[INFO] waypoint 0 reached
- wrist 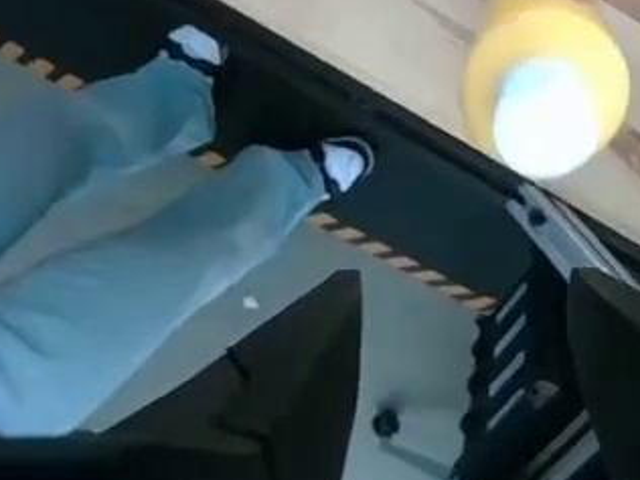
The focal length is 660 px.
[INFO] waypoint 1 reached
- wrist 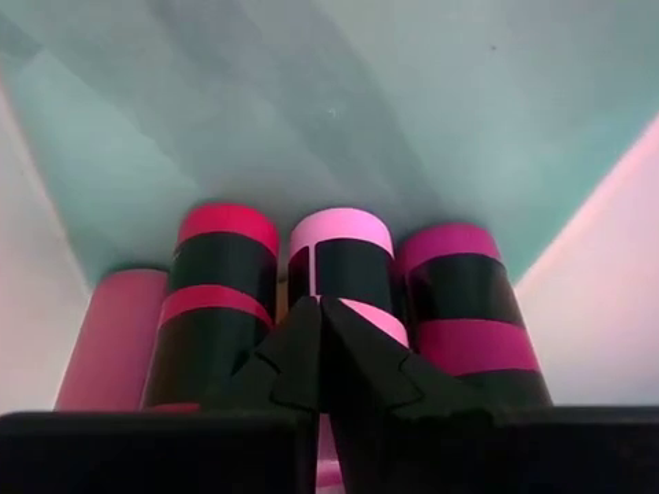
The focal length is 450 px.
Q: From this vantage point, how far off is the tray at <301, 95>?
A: 11 cm
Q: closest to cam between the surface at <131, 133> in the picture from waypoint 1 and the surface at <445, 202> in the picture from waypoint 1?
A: the surface at <131, 133> in the picture from waypoint 1
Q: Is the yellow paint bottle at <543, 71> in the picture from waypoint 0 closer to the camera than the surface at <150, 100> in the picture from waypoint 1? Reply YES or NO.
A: NO
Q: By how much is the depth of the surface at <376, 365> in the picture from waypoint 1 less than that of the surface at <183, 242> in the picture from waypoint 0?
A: 81 cm
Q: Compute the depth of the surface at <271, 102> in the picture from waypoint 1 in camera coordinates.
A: 11 cm
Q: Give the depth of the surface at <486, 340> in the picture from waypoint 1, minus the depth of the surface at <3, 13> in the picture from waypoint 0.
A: -121 cm
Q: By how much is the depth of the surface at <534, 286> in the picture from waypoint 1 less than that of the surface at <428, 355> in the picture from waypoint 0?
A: 136 cm
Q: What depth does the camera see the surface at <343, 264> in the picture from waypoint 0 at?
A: 148 cm
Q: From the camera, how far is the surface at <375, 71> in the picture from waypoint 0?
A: 33 cm
